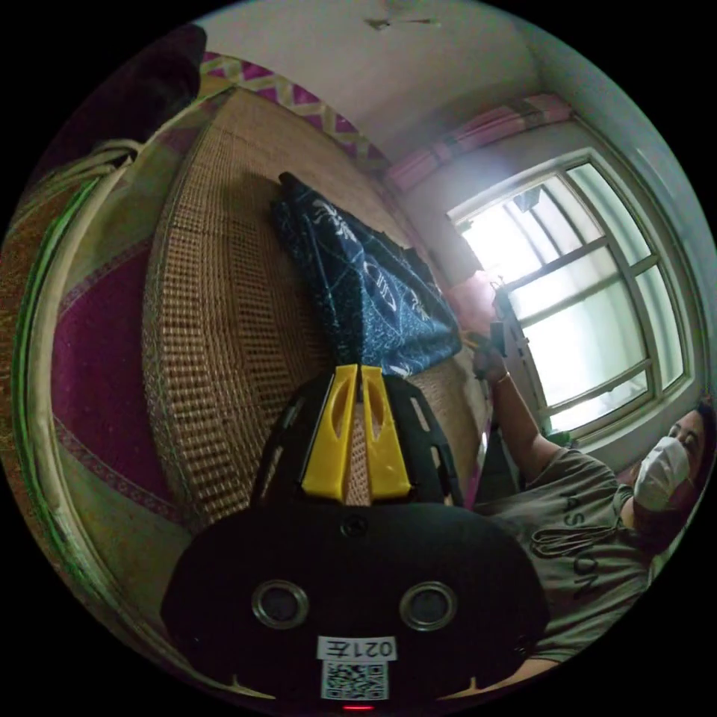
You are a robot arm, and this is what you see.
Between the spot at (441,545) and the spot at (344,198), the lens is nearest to the spot at (441,545).
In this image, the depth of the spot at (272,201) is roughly 26 centimeters.
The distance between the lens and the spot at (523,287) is 148 centimeters.
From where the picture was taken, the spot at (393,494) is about 6 centimeters away.
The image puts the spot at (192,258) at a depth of 15 centimeters.
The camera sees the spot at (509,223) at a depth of 141 centimeters.
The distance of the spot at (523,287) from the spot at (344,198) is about 175 centimeters.
